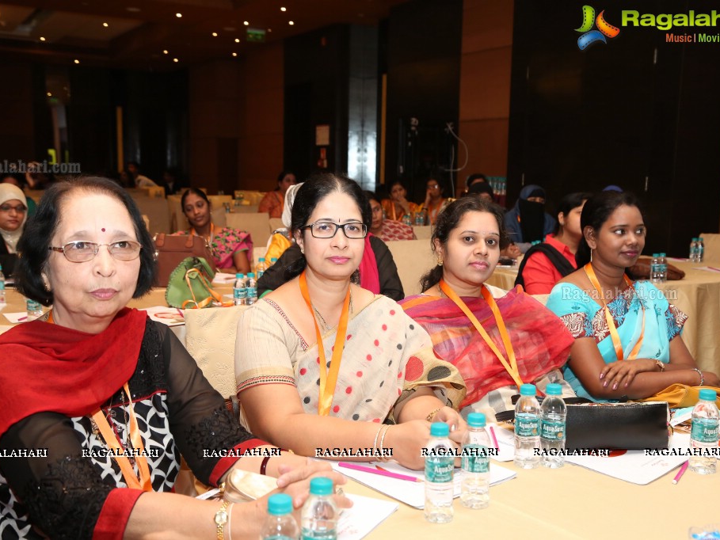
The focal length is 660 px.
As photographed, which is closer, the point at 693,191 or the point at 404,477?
the point at 404,477

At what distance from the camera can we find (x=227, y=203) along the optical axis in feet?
31.3

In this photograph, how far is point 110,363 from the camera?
1408 mm

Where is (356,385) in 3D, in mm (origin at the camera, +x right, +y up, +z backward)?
(-11, -323, -1862)

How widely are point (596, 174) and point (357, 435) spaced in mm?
6004

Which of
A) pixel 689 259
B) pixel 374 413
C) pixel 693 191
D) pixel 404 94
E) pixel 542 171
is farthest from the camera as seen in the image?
pixel 404 94

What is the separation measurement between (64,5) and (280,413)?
1086cm

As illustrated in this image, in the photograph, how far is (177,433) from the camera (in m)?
1.53

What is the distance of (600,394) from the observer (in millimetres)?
2296

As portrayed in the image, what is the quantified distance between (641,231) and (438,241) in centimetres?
86

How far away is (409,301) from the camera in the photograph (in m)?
2.31

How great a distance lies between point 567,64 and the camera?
6.99m

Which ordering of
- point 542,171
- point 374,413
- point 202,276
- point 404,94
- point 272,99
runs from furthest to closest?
point 272,99, point 404,94, point 542,171, point 202,276, point 374,413

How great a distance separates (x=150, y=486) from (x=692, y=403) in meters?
1.61

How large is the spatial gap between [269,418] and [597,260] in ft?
5.15

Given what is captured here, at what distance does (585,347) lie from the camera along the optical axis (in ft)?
7.64

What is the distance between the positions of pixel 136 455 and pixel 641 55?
6239 millimetres

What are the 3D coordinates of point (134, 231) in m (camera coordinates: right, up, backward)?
(-0.50, 0.08, -1.46)

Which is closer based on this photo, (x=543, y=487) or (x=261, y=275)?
(x=543, y=487)

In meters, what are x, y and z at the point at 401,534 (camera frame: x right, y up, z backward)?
(0.07, -0.47, -1.18)

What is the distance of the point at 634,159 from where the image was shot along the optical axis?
643 cm

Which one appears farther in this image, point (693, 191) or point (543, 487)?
point (693, 191)

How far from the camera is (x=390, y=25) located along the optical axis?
9.87 metres
